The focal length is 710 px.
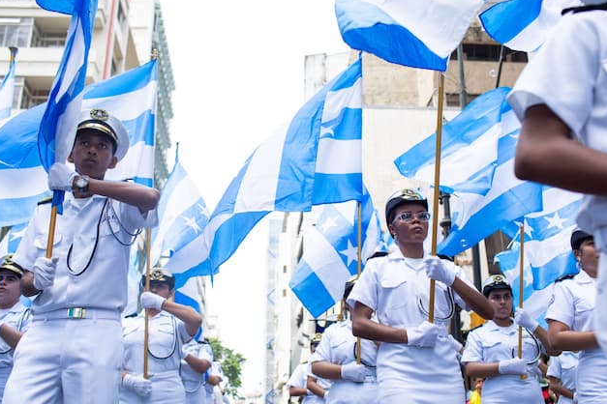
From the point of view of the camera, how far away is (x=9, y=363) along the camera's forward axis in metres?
7.24

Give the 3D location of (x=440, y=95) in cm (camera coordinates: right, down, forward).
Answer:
(99, -77, 512)

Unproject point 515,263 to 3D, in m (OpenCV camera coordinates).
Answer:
(3.03, 0.88, 10.19)

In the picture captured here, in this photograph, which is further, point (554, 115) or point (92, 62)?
point (92, 62)

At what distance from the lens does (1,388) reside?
7.09 meters

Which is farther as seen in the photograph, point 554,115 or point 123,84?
point 123,84

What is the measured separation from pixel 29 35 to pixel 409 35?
32227mm

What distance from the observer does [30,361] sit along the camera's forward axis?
441 cm

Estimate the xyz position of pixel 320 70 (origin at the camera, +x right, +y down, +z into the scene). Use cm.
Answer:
(101, -765, 4103)

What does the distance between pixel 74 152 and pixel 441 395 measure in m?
3.13

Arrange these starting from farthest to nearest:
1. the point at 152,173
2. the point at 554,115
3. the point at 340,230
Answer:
1. the point at 340,230
2. the point at 152,173
3. the point at 554,115

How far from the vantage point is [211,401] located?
1105cm

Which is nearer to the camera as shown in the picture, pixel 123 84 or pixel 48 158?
pixel 48 158

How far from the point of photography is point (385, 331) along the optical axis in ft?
15.9

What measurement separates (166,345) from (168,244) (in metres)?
1.58

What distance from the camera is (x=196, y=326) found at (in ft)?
23.1

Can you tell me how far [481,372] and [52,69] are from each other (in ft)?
98.2

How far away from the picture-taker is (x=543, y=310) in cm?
908

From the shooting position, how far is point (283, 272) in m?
78.5

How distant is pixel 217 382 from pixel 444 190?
656 cm

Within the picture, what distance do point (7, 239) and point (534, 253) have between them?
7384 mm

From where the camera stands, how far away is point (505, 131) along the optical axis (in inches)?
289

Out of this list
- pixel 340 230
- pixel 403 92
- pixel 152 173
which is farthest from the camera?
pixel 403 92
